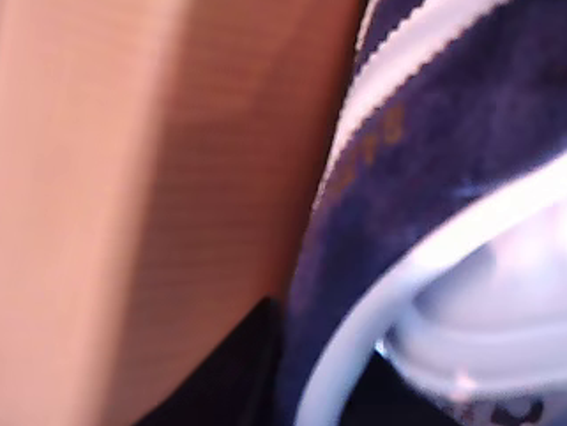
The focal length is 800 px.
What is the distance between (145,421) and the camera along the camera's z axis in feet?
0.304

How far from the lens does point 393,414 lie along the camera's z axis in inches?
3.69

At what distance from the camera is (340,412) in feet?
0.316

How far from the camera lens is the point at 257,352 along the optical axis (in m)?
0.110

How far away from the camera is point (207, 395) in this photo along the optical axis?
3.87 inches

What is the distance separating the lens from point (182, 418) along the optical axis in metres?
0.093
